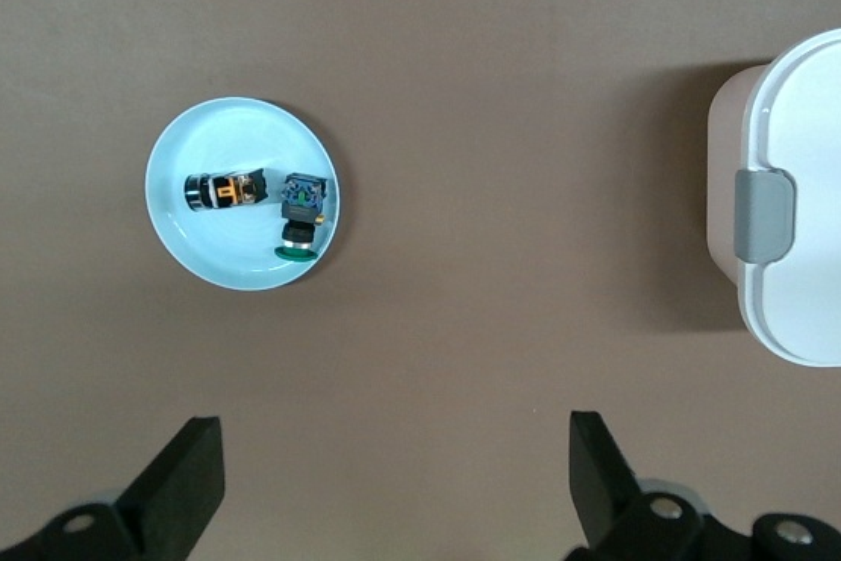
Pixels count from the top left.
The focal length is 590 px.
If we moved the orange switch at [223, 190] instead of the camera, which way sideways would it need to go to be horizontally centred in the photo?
right
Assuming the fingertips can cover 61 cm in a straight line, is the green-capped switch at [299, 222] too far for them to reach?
no
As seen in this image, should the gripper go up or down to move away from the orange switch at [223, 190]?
down
